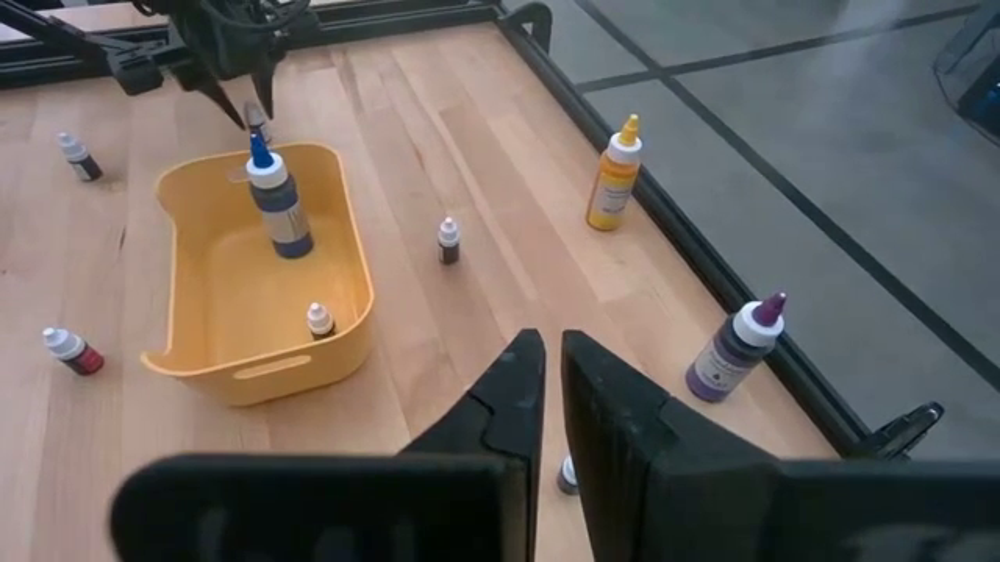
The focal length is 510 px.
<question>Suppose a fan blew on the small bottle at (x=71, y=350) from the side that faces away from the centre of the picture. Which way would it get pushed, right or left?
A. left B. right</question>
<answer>B. right</answer>
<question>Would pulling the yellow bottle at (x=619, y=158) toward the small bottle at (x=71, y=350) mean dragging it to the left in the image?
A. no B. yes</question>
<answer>B. yes</answer>
